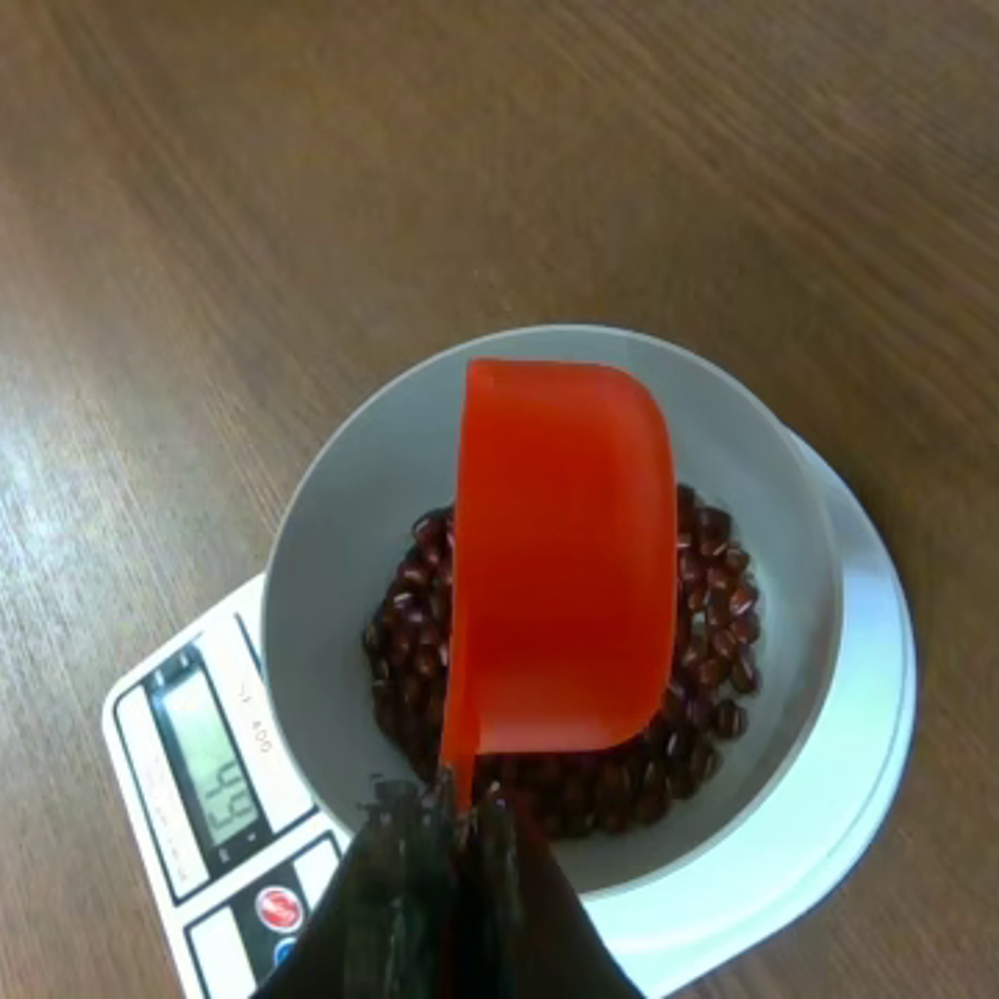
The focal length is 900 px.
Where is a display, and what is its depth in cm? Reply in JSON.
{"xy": [203, 739], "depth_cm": 26.9}
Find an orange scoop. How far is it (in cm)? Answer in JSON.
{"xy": [561, 650], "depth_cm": 10.1}
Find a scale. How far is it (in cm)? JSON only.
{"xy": [240, 842], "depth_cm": 25.4}
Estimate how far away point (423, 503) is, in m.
0.227
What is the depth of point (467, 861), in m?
0.079
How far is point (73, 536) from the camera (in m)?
0.338
